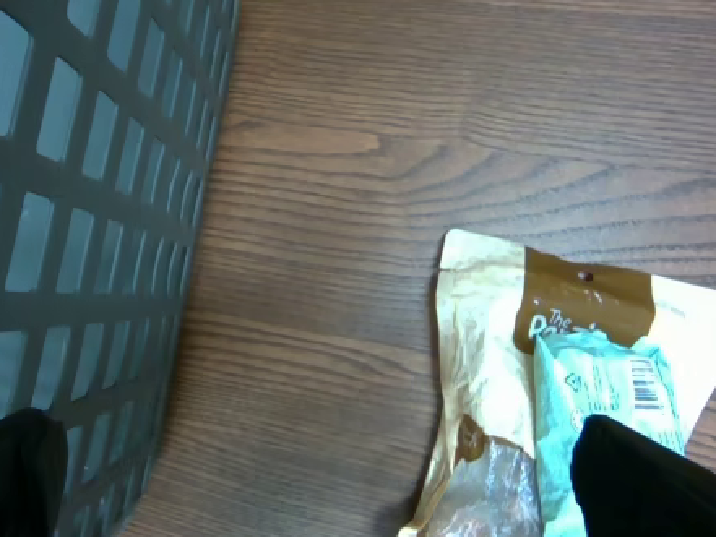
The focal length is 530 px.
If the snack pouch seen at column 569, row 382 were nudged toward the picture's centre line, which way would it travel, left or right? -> left
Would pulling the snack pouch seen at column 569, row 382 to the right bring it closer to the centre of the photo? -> no
